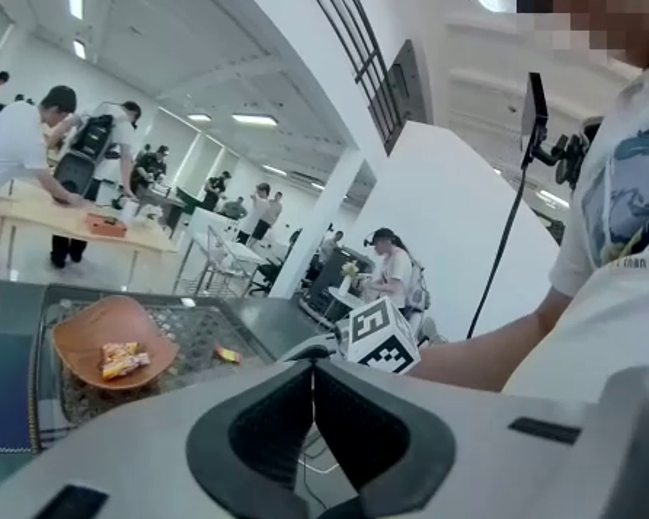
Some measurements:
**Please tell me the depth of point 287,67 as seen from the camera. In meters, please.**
It's 1.90 m away.

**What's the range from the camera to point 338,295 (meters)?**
Maybe 2.06 m.

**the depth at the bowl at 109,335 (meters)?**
The camera is 0.35 m from the bowl at 109,335.

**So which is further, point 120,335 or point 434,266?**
Looks like point 434,266.

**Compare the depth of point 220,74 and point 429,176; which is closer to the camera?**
Should be point 220,74.

